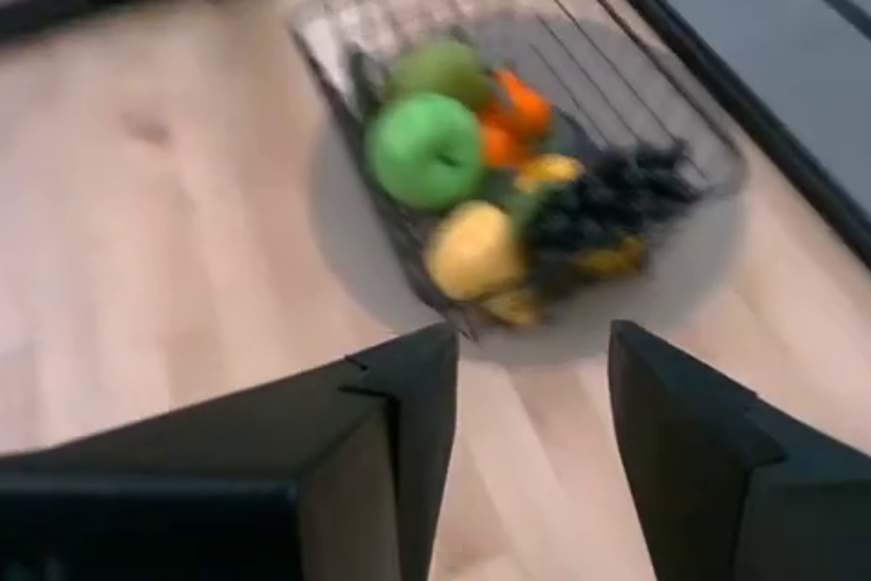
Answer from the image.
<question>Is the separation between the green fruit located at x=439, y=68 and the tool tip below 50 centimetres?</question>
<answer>yep</answer>
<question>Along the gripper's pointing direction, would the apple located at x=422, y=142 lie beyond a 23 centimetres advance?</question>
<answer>yep</answer>
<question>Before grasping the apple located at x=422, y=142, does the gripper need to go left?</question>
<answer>yep</answer>
